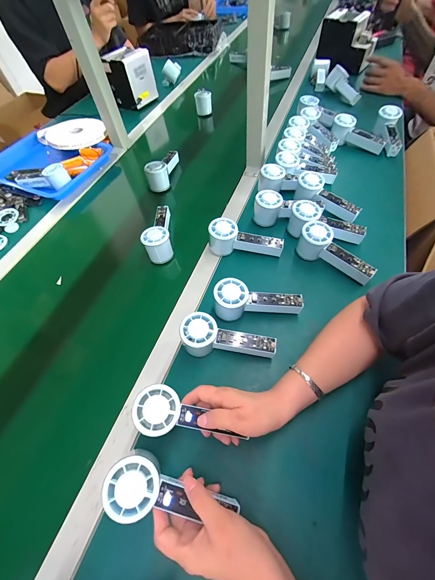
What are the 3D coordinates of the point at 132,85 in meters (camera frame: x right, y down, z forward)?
(-0.293, -0.708, 0.892)

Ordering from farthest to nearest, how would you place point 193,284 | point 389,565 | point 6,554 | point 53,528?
point 53,528 → point 6,554 → point 193,284 → point 389,565

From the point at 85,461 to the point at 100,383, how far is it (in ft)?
0.982

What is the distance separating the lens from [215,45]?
129.3 centimetres

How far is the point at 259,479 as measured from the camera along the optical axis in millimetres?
342

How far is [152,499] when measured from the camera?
27.2 centimetres

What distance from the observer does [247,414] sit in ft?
1.025

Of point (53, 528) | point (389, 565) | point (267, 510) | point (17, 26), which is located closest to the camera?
point (389, 565)

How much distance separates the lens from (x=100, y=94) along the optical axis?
700 millimetres

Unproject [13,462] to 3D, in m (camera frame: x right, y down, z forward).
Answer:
(-0.682, 0.578, 0.864)

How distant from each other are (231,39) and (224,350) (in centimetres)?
162.0

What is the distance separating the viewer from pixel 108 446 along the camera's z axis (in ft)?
1.232

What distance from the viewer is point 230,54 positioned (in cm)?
118.3

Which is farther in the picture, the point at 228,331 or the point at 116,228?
the point at 116,228

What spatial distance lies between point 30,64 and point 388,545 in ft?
5.169

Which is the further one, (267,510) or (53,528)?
(53,528)

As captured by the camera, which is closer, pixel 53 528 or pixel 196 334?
pixel 196 334

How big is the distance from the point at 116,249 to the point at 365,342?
3.412 feet

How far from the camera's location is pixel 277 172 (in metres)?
0.616

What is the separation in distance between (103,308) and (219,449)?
102.7cm

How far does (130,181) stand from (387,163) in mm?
813

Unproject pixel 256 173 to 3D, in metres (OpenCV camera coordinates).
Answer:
(0.106, -0.313, 0.695)

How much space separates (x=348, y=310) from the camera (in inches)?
15.39
